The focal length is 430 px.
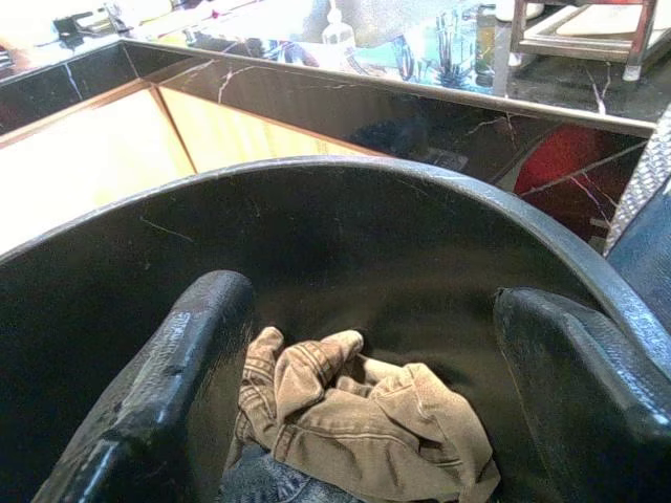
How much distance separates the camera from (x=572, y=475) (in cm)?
7.1

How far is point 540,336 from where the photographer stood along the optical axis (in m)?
0.08

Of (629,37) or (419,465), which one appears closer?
(419,465)

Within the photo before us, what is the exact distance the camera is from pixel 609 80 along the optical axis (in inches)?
13.80

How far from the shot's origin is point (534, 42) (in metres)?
0.39

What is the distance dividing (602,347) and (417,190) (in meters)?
0.12

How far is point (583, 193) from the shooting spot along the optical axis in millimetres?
361

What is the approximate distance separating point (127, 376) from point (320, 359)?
20.4 cm

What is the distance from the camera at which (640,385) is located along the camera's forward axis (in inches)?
2.35

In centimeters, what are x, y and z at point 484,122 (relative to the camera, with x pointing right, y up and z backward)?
(13.2, 11.6, -38.6)

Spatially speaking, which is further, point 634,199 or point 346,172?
point 634,199

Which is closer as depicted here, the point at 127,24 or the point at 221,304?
the point at 221,304

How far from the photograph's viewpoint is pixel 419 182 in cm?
17.6

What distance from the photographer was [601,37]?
362 mm

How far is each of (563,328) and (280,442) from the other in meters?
0.20

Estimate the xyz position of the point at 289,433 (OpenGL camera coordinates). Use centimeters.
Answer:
(-2.7, -10.2, -23.7)

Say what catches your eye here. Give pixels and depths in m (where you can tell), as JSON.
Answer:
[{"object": "crumpled tan garment", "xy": [356, 403], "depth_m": 0.239}, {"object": "black marble counter", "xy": [419, 115]}]

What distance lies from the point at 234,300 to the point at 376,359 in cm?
20.5
